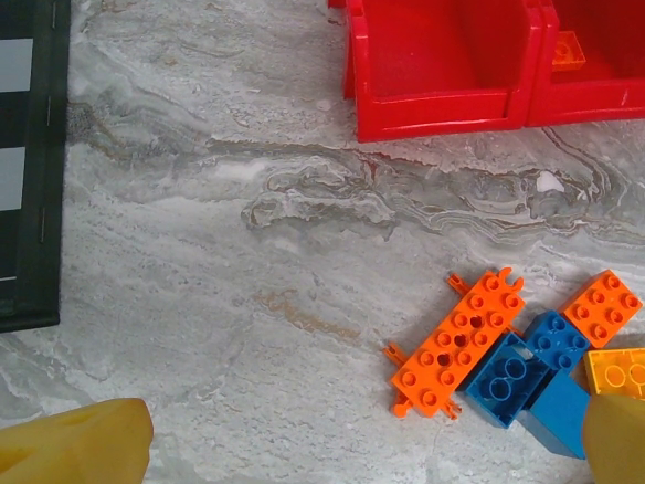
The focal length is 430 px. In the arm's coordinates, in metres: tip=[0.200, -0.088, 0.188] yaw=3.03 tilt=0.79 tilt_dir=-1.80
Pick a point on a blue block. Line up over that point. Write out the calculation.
Blue block: at (499, 388)
Where the gripper would land: (332, 416)
Offset right in the picture ≈ 0.099 m
Offset up in the picture ≈ 0.016 m
Picture right, in the arm's axes = (cos(yaw), sin(yaw)) = (cos(3.03), sin(3.03)) = (-0.994, 0.111)
Picture up, in the arm's axes = (-sin(yaw), cos(yaw)) = (-0.111, -0.994)
Move = offset right × picture right + offset up × picture up = 0.099 × (-0.994, 0.111) + 0.016 × (-0.111, -0.994) = (-0.100, -0.005) m
Target = tip + move = (0.200, -0.088) + (-0.100, -0.005) = (0.100, -0.093) m
Distance to move = √((-0.100)² + (-0.005)²) = 0.100 m
Lined up before the move (within 0.02 m)? 0.100 ≥ 0.02, so no
